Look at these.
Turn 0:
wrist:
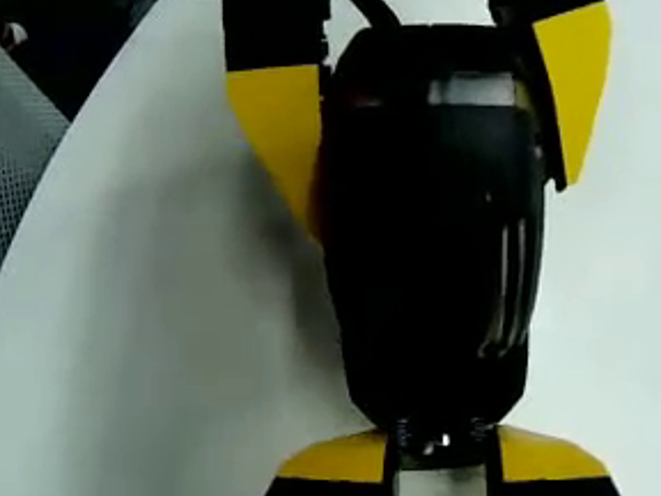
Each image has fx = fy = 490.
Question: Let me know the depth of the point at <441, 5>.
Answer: About 26.8 cm.

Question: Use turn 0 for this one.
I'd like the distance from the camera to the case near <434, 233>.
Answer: Maybe 8.9 cm.

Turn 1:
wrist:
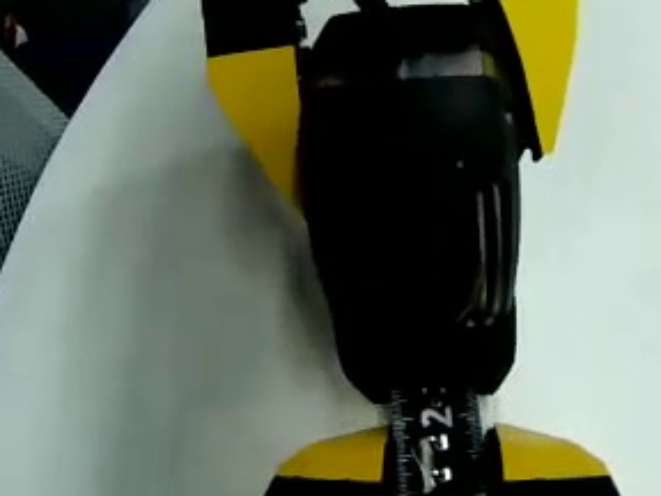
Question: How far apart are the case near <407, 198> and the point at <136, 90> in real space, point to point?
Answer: About 22.8 cm.

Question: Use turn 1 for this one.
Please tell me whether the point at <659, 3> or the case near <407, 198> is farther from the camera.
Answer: I think the point at <659, 3>.

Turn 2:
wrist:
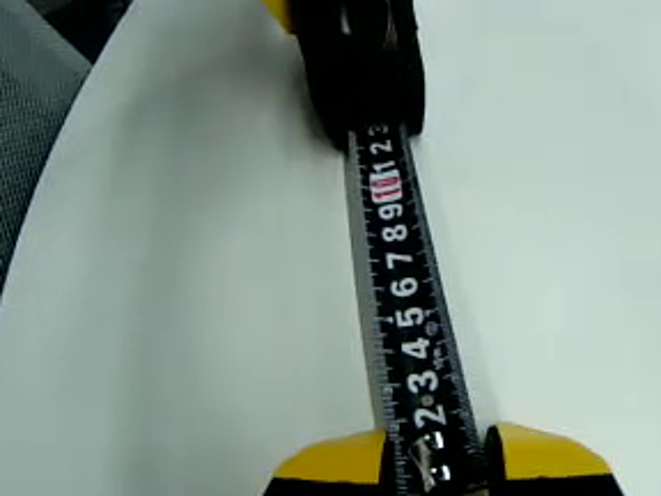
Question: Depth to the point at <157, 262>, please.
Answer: I'd say 19.3 cm.

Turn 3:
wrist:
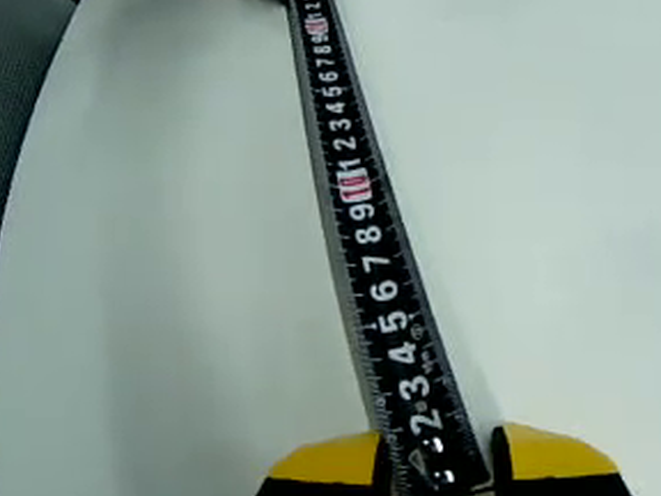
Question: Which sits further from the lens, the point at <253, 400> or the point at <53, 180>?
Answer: The point at <53, 180> is the farther one.

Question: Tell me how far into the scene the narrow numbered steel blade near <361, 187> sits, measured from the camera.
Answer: 16.7 cm from the camera.

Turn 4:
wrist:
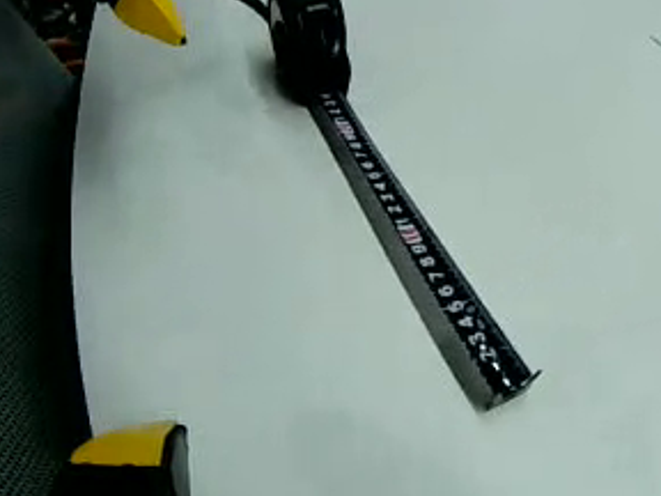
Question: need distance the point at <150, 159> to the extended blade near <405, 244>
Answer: 19.4 cm or so.

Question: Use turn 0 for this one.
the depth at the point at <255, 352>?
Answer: Roughly 15.7 cm.

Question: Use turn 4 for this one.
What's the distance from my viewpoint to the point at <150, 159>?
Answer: Looks like 33.0 cm.

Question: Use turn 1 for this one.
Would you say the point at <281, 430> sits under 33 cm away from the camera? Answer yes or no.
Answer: yes

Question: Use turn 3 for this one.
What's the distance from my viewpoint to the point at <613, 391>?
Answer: Around 12.1 cm.

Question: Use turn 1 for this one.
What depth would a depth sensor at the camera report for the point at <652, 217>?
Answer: It's about 15.2 cm away.

